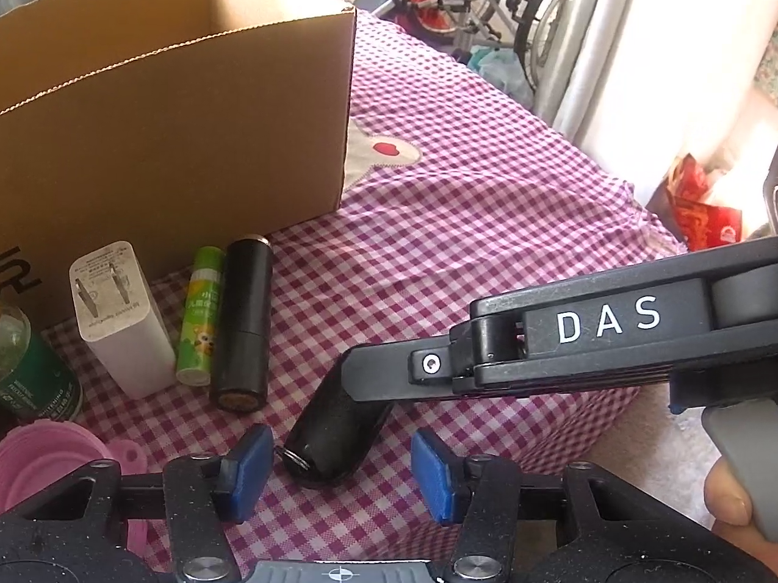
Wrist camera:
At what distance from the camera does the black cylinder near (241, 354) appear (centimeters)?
Somewhere near 16.6 centimeters.
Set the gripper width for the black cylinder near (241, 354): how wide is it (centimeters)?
2.1 centimeters wide.
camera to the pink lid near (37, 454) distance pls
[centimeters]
Roughly 14.5 centimeters from the viewpoint.
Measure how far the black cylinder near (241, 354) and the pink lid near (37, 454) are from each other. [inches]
About 3.7 inches.
